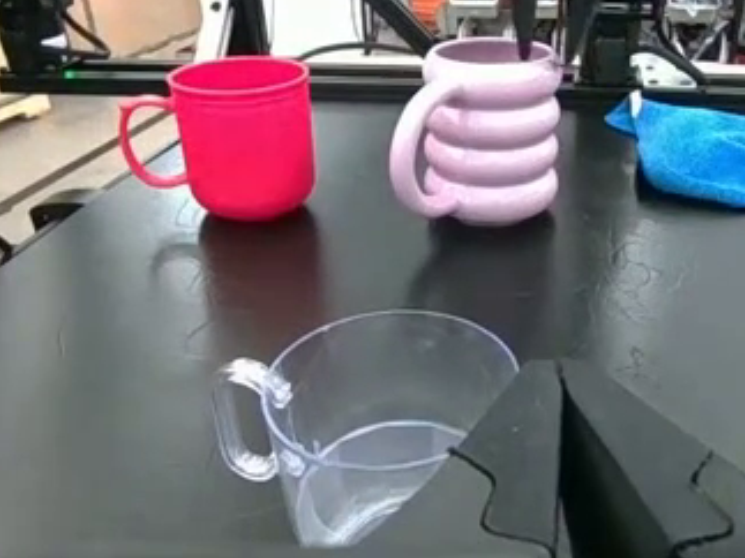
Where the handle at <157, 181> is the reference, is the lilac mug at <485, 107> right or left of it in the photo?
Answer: right
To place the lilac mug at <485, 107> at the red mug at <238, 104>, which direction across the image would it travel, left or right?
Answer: left
